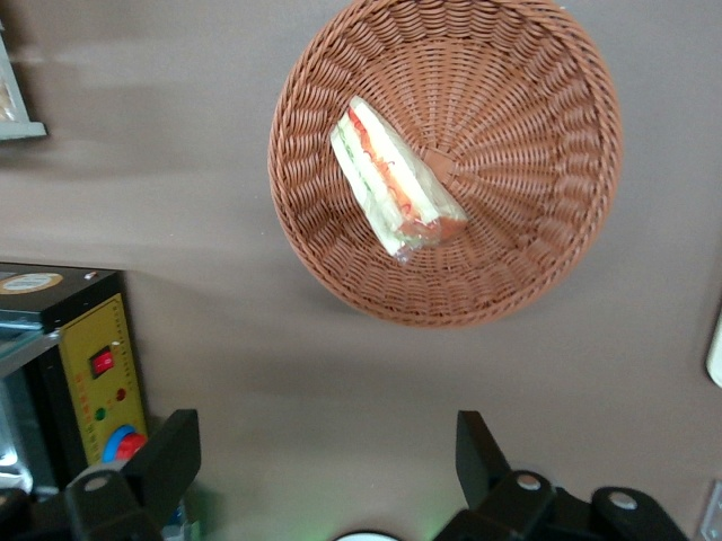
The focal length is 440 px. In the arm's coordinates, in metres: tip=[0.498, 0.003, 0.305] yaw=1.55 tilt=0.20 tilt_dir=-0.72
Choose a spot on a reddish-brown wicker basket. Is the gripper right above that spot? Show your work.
Reddish-brown wicker basket: pixel (494, 87)
Spot straight below the gripper: (389, 234)
Error right in the image ≈ 0.091 m
Error up in the image ≈ 0.136 m
Image right, in the arm's axes = (cos(yaw), sin(yaw)) = (cos(1.55), sin(1.55)) = (0.021, 1.000)
Image up, in the arm's axes = (-sin(yaw), cos(yaw)) = (-1.000, 0.021)
Move = error right × image right + error up × image up = 0.091 × (0.021, 1.000) + 0.136 × (-1.000, 0.021) = (-0.134, 0.094) m
Goal = tip + move = (0.498, 0.003) + (-0.134, 0.094) = (0.364, 0.097) m
Length of the move = √((-0.134)² + 0.094²) = 0.164 m
Lined up (within 0.02 m)? 0.164 ≥ 0.02, so no
